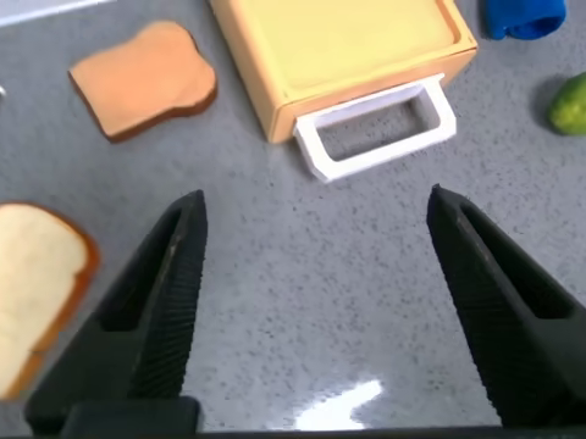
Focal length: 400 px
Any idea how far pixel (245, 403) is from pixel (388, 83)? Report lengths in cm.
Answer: 29.6 cm
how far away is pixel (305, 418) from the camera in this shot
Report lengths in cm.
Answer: 32.8 cm
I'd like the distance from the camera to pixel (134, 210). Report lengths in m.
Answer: 0.346 m
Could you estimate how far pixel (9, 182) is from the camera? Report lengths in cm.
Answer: 33.5 cm
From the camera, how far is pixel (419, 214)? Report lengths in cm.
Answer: 38.7 cm
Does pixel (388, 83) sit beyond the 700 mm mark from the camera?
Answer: no
